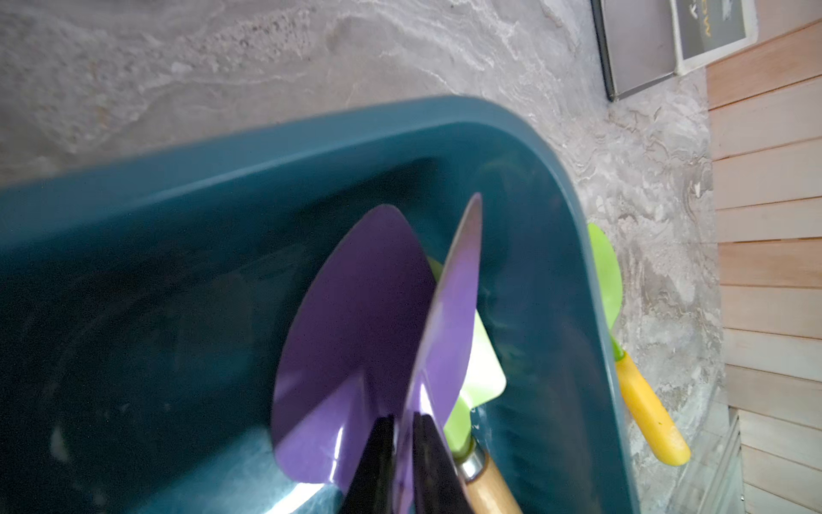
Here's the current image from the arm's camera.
the yellow handle located at (669,446) less than 0.13 m from the end effector fingertips
Return JSON. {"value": false}
